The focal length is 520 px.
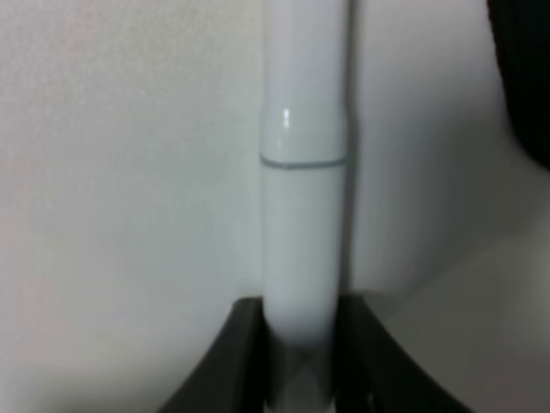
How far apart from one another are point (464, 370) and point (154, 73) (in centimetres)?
10.5

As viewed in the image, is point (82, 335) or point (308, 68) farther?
point (82, 335)

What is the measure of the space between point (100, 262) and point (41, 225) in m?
0.01

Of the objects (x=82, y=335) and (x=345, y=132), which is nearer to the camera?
(x=345, y=132)

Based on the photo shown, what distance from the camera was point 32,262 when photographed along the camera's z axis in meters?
0.11

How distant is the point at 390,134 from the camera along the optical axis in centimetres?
10.8

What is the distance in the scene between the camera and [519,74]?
10.3 cm

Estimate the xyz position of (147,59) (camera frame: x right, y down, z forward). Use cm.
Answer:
(-2.4, -2.7, 9.8)

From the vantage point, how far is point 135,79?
99 mm

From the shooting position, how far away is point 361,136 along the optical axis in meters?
0.11

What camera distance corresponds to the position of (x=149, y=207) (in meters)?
0.11

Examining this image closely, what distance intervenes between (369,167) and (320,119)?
2.2cm

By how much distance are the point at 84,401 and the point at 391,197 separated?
0.09 meters

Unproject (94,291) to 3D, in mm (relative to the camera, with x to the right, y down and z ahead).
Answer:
(-39, 19, 116)

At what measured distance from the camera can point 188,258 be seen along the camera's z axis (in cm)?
11.5

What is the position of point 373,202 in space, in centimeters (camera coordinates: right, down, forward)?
(2.1, 0.0, 11.4)

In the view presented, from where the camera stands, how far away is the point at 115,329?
4.72 inches

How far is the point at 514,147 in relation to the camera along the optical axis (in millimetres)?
112

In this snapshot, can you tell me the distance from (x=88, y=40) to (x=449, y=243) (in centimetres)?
8.7

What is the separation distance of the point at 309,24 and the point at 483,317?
8.4cm
